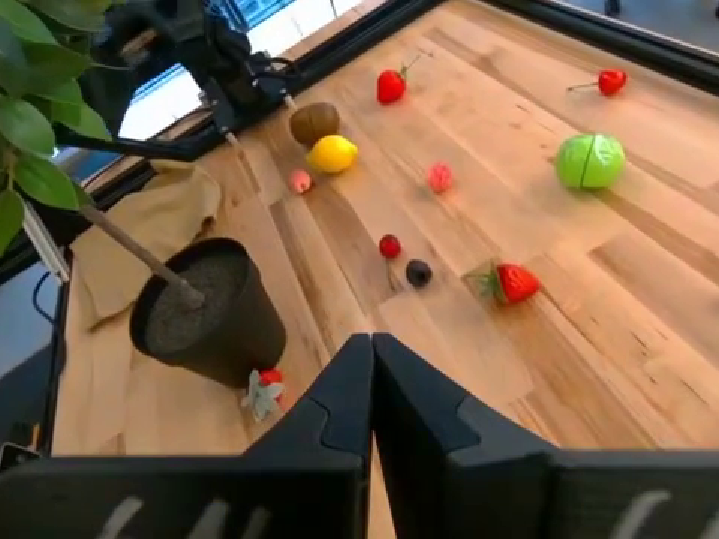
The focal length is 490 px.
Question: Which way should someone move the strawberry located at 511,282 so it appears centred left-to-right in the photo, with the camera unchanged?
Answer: left

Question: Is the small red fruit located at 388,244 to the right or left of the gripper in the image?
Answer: right

